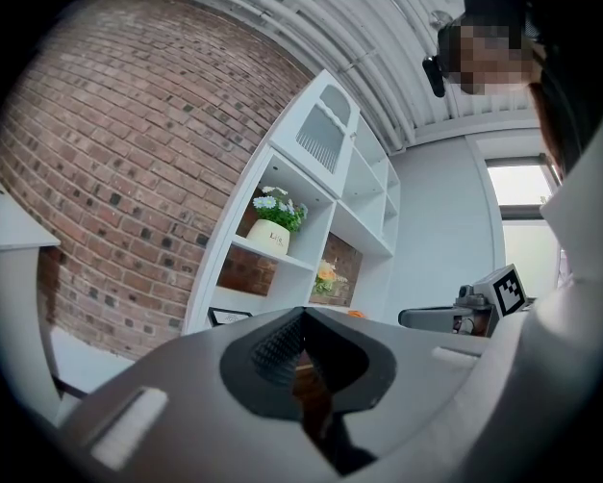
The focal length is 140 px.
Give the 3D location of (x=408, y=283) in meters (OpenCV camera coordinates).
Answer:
(0.810, 0.324, 0.937)

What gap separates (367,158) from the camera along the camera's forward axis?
915 millimetres

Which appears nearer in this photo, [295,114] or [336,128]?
[295,114]

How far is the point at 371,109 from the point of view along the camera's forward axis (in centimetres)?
102.1

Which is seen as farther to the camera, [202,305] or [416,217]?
[416,217]

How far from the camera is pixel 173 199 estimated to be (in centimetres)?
43.0

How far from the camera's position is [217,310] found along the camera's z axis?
0.399 metres

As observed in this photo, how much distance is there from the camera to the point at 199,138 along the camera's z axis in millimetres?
455

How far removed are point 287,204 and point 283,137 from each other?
0.628 ft

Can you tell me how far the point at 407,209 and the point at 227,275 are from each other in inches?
60.19

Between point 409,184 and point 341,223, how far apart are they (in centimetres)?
119.3

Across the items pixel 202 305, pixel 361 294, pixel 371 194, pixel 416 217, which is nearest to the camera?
pixel 202 305

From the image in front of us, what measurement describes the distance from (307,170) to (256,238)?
9.69 inches

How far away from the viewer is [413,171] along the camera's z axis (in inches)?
49.09

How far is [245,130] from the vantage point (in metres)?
0.575

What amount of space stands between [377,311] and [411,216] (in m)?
0.910

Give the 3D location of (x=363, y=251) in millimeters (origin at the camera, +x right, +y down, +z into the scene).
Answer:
(460, 77, 1036)

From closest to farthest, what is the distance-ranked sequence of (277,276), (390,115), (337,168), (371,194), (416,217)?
(337,168), (277,276), (371,194), (416,217), (390,115)

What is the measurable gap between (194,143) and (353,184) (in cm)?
85.5

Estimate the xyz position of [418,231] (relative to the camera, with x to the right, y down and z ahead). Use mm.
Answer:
(1010, -82, 1047)

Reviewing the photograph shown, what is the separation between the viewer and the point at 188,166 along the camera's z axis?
1.476 ft

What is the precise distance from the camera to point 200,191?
1.608 ft

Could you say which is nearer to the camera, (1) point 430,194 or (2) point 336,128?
(2) point 336,128
